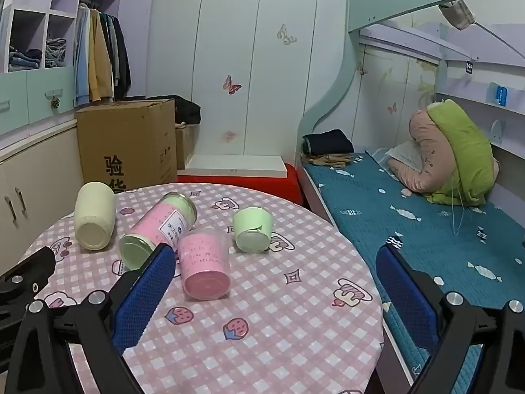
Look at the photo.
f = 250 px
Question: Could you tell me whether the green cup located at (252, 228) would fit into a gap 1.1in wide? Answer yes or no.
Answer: No

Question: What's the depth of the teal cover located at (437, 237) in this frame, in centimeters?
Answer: 89.4cm

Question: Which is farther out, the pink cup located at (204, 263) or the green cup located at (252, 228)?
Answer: The green cup

